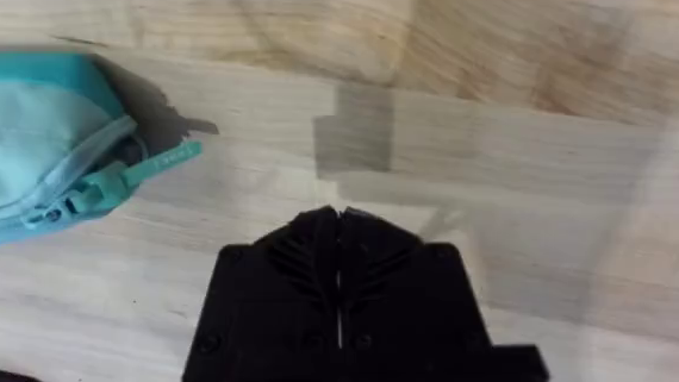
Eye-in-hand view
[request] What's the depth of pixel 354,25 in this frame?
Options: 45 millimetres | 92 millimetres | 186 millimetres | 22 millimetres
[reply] 186 millimetres
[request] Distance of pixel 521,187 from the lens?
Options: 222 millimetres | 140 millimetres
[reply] 222 millimetres
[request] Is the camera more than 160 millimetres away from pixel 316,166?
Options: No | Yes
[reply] Yes
